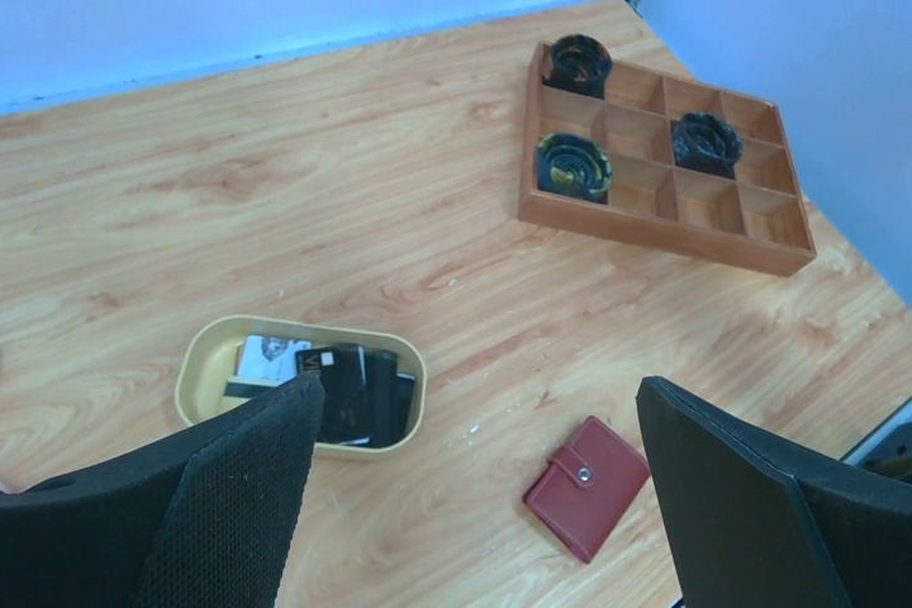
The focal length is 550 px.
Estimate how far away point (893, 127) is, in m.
0.68
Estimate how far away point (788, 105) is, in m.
0.77
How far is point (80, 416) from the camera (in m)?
0.43
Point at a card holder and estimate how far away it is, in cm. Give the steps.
Position in the image: (580, 494)
Edge pixels: (550, 456), (621, 516)
Size in pixels = √((621 - 550)² + (516 - 456)²) = 93 px
Actual size ≈ 7.7 cm
Depth = focal length · actual size / size in pixels = 550 · 7.7 / 93 = 45.5 cm
